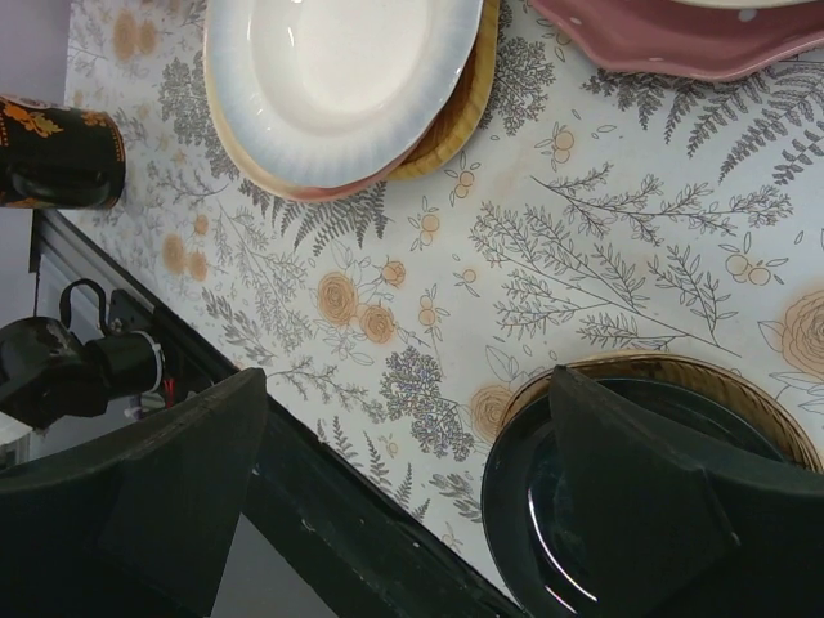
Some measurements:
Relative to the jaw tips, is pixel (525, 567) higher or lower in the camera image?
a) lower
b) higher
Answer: a
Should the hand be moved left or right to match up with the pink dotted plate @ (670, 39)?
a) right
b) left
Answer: a
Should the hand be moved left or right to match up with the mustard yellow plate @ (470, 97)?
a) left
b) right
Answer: b
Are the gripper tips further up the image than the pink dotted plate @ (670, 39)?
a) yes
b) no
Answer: b
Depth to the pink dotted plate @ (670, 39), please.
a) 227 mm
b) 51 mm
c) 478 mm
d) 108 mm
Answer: a
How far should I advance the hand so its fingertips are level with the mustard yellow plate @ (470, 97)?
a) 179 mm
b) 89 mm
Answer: a
